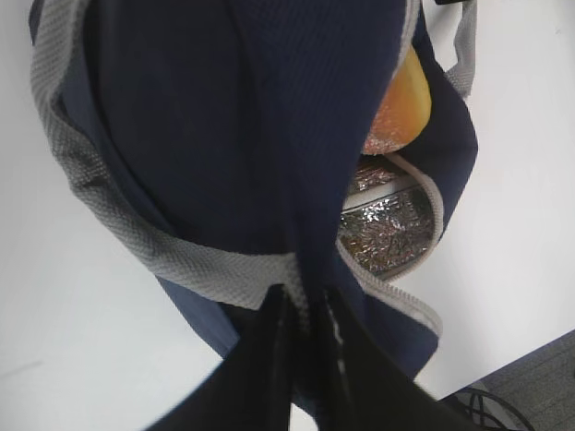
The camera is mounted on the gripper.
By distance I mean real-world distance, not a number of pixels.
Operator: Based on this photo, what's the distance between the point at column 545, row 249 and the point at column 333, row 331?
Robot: They're about 340 mm apart.
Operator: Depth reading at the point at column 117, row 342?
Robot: 300 mm or so.
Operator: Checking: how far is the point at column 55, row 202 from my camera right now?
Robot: That's 281 mm.
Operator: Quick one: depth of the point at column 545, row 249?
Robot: About 368 mm from the camera.
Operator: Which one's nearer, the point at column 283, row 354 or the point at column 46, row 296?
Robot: Pretty sure it's the point at column 283, row 354.
